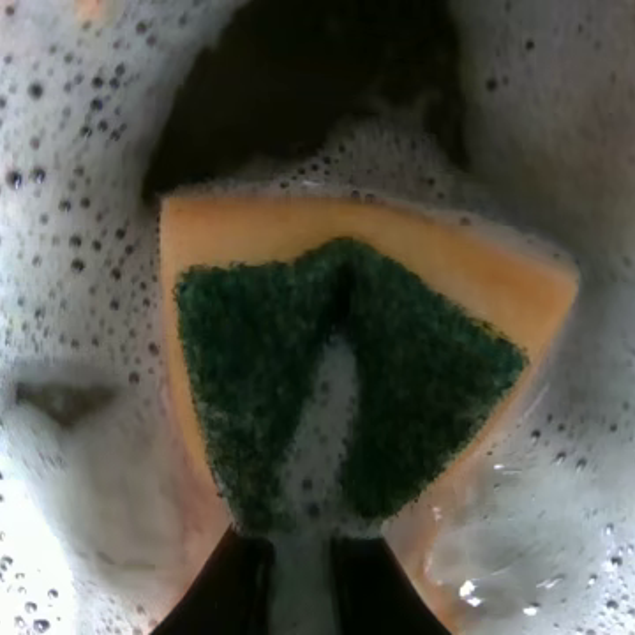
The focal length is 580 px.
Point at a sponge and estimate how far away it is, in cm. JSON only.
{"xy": [293, 272], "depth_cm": 7.9}
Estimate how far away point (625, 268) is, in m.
0.085
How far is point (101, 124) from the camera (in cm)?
8.3
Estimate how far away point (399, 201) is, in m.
0.084
